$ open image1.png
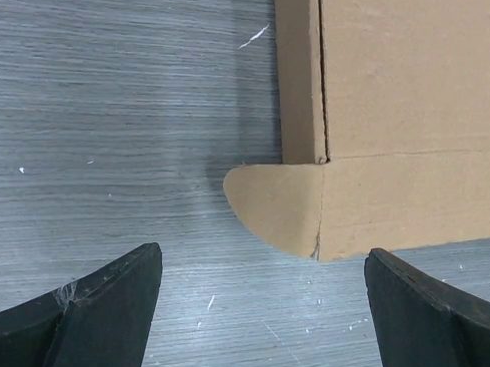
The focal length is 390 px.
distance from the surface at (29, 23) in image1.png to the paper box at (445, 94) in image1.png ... 23 centimeters
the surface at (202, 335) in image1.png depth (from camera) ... 26 centimeters
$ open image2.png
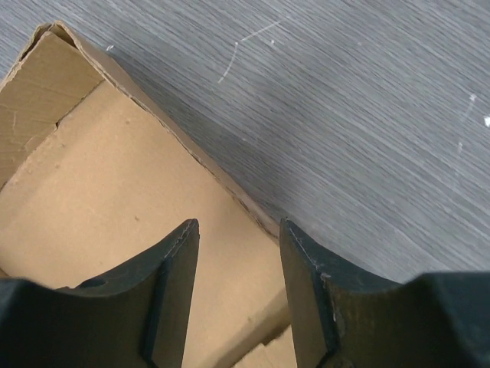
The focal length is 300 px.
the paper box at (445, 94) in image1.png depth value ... 21 centimeters
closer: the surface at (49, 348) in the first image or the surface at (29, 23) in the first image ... the surface at (49, 348) in the first image
